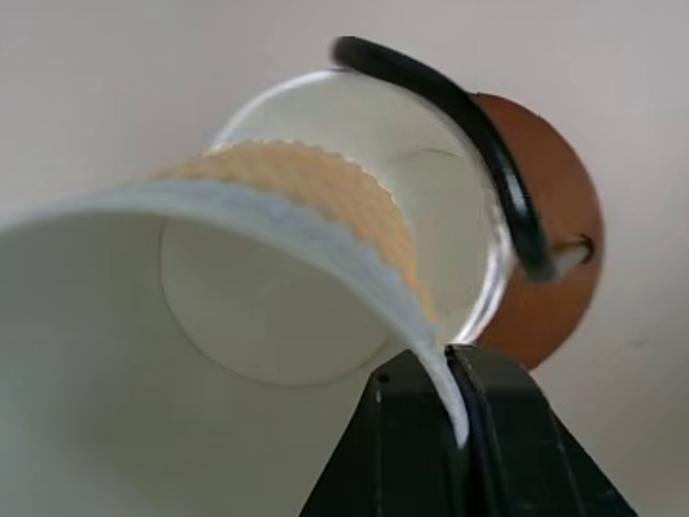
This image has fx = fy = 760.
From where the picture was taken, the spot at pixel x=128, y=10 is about 309 millimetres away.
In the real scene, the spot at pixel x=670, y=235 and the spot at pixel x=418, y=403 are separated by 204 millimetres, point to point.
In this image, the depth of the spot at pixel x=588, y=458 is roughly 68 millimetres.
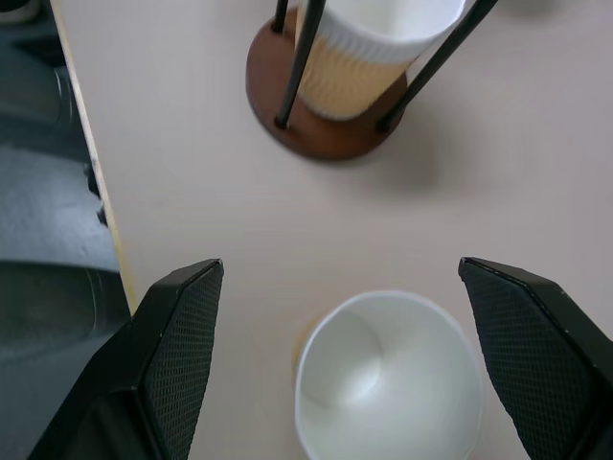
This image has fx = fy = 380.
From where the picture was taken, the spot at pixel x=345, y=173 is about 238 millimetres away.
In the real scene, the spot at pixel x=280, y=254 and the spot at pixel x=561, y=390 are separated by 170 millimetres, point to point.
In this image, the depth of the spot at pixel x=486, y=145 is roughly 259 millimetres.
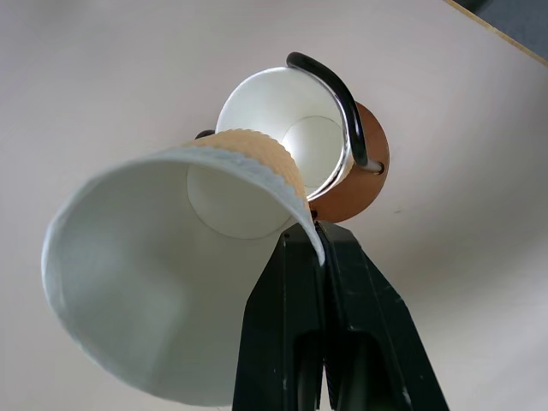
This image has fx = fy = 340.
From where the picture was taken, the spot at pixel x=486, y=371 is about 252 millimetres away.
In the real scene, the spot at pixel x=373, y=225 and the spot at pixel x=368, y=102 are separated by 99 millimetres, point to point.
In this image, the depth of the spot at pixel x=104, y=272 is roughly 85 millimetres.
